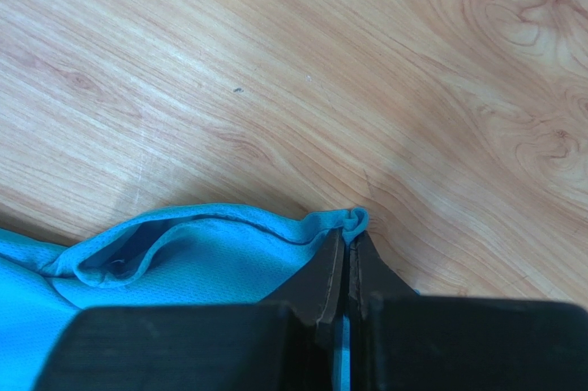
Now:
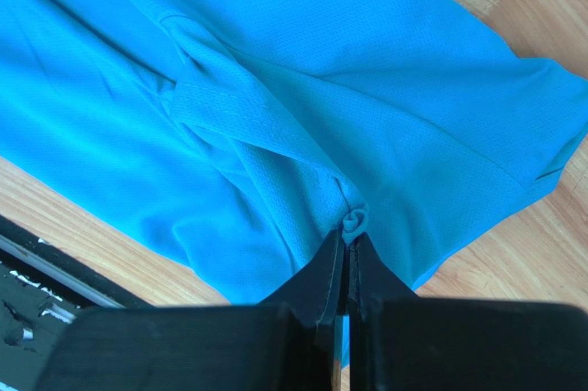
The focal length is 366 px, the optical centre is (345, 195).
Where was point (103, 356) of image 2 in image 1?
on the gripper
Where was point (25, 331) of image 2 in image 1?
out of view
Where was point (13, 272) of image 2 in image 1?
out of view
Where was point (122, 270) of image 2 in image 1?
out of view
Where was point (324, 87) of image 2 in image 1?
out of view
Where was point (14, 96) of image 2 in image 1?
out of view
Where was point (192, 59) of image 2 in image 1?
out of view
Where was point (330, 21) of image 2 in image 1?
out of view
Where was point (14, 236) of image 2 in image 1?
out of view
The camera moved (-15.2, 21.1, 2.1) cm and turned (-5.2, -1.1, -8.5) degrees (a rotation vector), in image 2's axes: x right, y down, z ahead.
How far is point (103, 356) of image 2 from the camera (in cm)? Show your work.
Same point in image 1: it moves with the camera, so can't triangulate
Depth by eye: about 3.2 cm
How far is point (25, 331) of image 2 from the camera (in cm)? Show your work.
Same point in image 1: out of view, so can't triangulate
Depth by eye: about 28.7 cm
